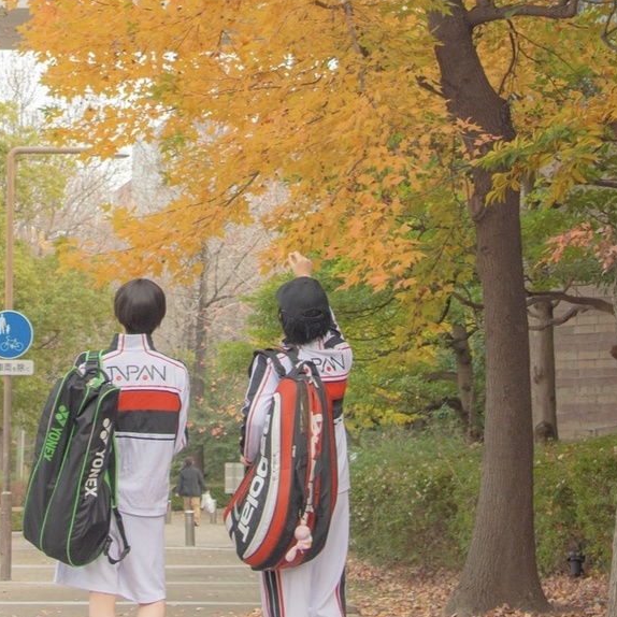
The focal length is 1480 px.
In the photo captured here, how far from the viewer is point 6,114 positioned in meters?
30.3

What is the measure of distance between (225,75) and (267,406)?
5270mm

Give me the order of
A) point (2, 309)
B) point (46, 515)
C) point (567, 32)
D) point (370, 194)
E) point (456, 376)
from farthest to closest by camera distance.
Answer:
point (2, 309), point (456, 376), point (567, 32), point (370, 194), point (46, 515)

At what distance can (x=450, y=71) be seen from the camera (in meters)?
11.3

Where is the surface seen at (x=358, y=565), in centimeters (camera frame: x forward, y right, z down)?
(1942, 64, 334)

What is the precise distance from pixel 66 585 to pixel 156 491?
589mm

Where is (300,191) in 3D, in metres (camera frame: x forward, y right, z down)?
(11.39, -0.06, -0.90)

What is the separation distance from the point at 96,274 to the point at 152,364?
4.93 m

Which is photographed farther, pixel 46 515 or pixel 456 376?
pixel 456 376

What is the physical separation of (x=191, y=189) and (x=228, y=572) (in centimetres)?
993

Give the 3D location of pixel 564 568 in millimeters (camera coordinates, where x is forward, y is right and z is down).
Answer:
(14044, 2380, 2413)

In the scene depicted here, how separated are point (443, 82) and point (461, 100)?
230mm

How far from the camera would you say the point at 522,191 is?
15589 millimetres

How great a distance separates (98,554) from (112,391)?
26.6 inches

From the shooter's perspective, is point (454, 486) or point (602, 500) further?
point (454, 486)

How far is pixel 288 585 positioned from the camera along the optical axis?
21.1 ft

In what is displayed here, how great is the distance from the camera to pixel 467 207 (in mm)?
13037

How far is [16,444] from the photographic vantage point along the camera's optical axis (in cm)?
4329

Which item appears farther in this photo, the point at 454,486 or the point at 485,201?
the point at 454,486

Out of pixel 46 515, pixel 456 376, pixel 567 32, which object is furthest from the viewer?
pixel 456 376

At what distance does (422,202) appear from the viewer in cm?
1306

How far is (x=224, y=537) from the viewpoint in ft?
103

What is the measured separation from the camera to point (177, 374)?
6.48 metres
